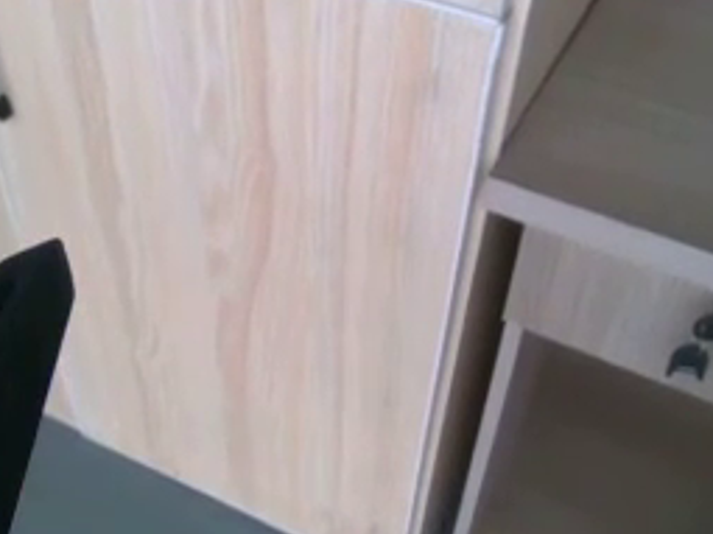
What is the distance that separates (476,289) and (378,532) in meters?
0.382

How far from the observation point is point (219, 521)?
109.6 cm

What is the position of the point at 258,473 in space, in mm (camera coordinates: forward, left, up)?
(969, 103, -221)

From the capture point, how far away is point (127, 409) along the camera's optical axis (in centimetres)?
100.6

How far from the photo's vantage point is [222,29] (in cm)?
59.6

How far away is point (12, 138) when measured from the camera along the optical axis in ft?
2.526

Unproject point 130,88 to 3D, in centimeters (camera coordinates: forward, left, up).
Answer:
(66.6, 16.2, 12.7)

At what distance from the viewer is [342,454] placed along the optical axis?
87.3cm

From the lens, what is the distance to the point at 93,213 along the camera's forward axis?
2.587 ft

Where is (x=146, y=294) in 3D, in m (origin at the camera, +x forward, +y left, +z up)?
(0.837, 0.190, -0.027)

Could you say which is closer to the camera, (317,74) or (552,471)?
(317,74)

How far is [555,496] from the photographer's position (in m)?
1.023

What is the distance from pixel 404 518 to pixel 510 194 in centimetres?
43.5

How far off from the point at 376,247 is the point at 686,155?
217mm

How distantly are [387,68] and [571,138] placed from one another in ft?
0.445

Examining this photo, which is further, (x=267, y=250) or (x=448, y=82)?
(x=267, y=250)

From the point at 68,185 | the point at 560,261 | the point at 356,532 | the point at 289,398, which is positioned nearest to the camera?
the point at 560,261

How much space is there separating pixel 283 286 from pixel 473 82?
26.6cm

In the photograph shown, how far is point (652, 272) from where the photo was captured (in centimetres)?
58.3

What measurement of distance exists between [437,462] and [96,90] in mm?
436

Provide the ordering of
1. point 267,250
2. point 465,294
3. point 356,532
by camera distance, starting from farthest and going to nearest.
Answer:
1. point 356,532
2. point 267,250
3. point 465,294

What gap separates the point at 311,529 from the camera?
1.002 m

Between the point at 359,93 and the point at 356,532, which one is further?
the point at 356,532
